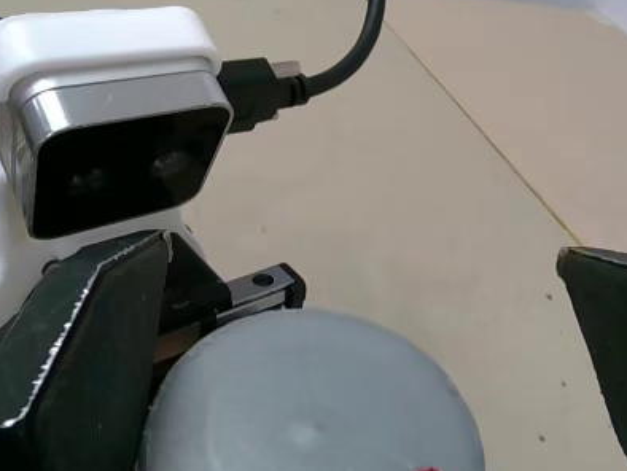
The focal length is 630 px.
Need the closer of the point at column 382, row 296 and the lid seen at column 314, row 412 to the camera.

The lid seen at column 314, row 412.

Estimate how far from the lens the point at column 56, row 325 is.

67 millimeters.

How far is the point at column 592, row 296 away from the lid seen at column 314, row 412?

44 millimeters.

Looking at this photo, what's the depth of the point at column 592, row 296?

92 millimeters.

